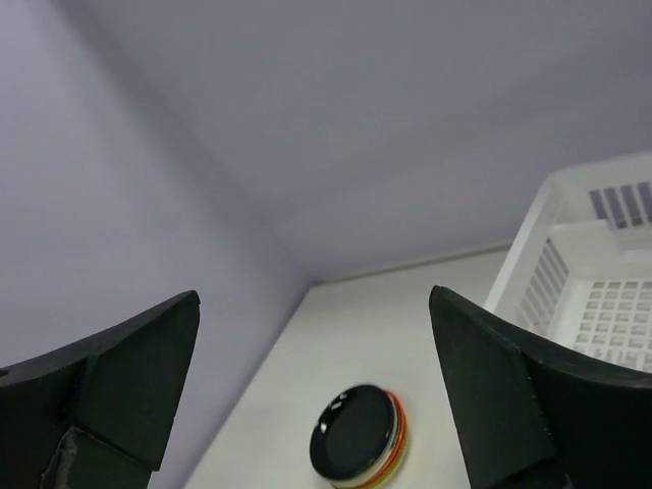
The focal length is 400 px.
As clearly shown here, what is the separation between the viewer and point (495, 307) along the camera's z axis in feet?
1.58

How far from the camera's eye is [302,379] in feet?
2.73

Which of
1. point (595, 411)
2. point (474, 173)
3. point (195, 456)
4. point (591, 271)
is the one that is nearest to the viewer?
point (595, 411)

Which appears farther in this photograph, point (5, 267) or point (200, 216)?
point (200, 216)

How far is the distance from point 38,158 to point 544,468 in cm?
91.8

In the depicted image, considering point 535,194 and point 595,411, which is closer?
point 595,411

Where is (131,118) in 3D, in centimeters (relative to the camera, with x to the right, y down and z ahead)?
(-43.4, -28.5, 88.5)

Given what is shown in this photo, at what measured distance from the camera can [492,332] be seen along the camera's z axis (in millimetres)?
102

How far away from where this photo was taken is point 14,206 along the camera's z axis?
71.4 centimetres

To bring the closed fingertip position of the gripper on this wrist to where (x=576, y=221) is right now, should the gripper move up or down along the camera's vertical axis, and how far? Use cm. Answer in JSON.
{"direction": "up", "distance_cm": 5.5}

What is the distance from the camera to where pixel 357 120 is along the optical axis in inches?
30.07

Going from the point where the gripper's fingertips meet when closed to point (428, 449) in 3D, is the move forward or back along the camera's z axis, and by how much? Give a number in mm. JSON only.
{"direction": "forward", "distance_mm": 392}

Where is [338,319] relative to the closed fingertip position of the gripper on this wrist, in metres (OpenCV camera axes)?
(0.030, 0.146, 0.780)

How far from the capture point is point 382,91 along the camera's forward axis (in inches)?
27.59

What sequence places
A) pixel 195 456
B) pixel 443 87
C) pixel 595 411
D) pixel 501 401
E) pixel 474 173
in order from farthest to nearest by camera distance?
pixel 195 456
pixel 474 173
pixel 443 87
pixel 501 401
pixel 595 411

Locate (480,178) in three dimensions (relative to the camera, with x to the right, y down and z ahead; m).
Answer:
(0.281, -0.127, 0.741)

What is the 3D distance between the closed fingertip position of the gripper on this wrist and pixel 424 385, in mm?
544

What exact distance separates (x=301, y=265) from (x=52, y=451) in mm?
1083

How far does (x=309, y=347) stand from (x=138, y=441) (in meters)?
0.82

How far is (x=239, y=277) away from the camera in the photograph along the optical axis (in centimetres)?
101.4

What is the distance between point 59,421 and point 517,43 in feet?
2.19

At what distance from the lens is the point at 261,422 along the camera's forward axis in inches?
31.59

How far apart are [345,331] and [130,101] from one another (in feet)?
2.29

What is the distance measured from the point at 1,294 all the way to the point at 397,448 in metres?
0.69

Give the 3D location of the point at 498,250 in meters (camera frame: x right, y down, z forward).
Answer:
(0.334, 0.005, 0.785)

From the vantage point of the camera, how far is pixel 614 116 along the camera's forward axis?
0.58 metres

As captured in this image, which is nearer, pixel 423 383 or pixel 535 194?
pixel 423 383
